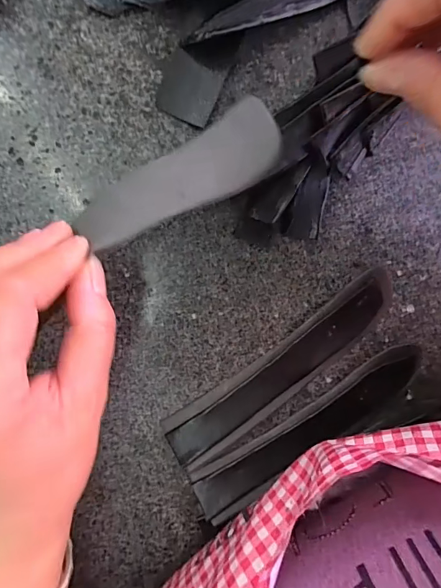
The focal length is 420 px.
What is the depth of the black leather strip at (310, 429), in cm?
26.1
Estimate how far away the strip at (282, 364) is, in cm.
25.6
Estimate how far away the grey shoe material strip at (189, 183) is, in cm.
19.8
